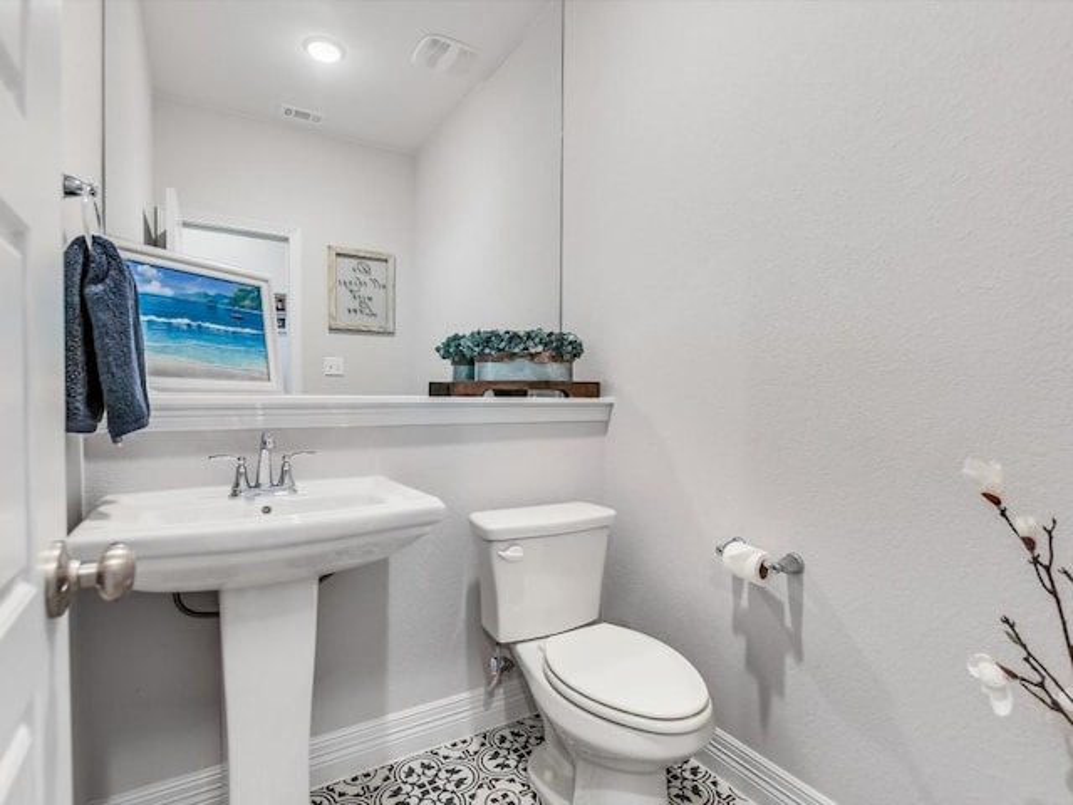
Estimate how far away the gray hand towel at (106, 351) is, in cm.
88.6
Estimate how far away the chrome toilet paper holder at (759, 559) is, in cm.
130.3
